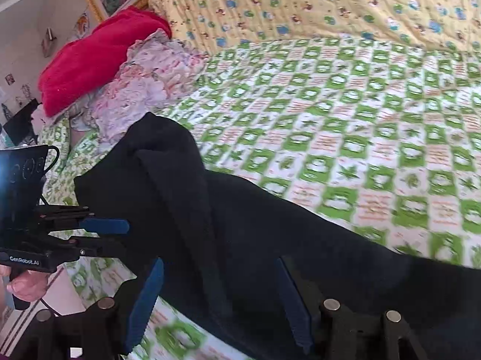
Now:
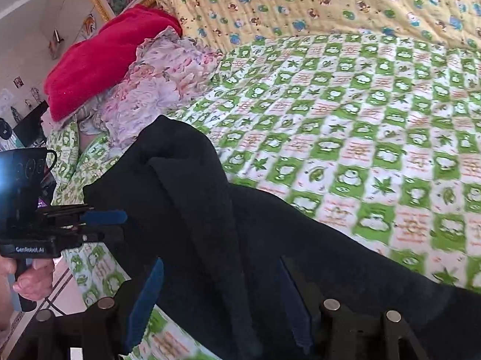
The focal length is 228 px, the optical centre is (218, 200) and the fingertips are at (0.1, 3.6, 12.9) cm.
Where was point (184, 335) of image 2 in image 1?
[164, 305]
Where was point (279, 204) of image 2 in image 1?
[253, 189]
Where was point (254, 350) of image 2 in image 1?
[226, 314]
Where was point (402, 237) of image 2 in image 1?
[364, 216]
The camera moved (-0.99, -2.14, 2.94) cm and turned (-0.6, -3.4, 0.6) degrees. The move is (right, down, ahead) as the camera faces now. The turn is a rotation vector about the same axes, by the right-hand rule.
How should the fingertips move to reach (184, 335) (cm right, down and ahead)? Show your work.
Match in image 1: (164, 305)
Lens distortion: too large to triangulate
Depth: about 18.3 cm
Right of the camera: about -3.1 cm
Down from the camera: about 12.5 cm
From the fingertips = (right, down, depth) - fingertips = (-3.1, 12.5, 18.3) - (0.1, 3.6, 12.9) = (-3.2, 8.9, 5.4) cm
Would closing now pinch that exact spot? no
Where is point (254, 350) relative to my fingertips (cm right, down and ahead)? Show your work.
Match in image 1: (226, 314)
Lens distortion: too large to triangulate
Depth: about 13.7 cm
Right of the camera: about 2.6 cm
Down from the camera: about 10.8 cm
From the fingertips = (right, down, depth) - fingertips = (2.6, 10.8, 13.7) - (0.1, 3.6, 12.9) = (2.5, 7.2, 0.8) cm
Would closing now pinch that exact spot? no
